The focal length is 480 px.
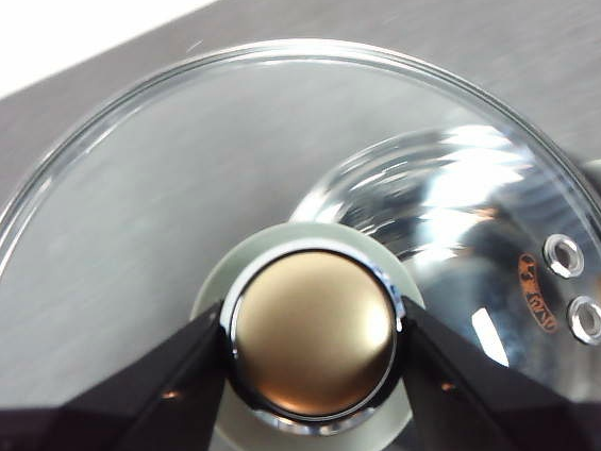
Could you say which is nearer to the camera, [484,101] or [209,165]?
[484,101]

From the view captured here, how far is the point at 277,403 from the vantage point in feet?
0.34

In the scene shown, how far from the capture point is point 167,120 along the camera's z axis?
537 millimetres

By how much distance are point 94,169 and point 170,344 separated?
46.6 cm

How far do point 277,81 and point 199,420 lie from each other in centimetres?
48.5

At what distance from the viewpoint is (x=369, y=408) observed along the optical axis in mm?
105

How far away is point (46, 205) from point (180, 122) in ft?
0.53

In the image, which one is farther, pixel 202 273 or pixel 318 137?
pixel 318 137

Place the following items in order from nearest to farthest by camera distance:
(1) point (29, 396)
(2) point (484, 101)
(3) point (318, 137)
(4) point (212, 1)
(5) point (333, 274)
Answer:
(5) point (333, 274) < (2) point (484, 101) < (1) point (29, 396) < (3) point (318, 137) < (4) point (212, 1)

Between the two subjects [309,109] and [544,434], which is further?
[309,109]

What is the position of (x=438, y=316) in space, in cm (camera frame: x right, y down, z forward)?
(5.2, 3.4, 18.0)

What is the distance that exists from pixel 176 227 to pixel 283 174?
119 mm

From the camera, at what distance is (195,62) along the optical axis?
17.5cm

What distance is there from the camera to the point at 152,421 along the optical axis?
0.08m

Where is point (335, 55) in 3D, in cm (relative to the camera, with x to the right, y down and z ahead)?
(1.3, -6.5, 18.4)

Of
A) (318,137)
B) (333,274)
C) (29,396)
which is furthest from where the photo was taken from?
(318,137)

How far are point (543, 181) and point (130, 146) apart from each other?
447 mm

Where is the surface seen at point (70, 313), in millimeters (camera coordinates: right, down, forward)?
(-213, 81, 458)

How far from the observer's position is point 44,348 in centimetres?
44.8

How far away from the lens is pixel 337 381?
0.10 m

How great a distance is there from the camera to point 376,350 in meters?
0.11

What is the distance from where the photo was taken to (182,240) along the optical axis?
477 millimetres

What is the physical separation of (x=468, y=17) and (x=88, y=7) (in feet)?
1.39
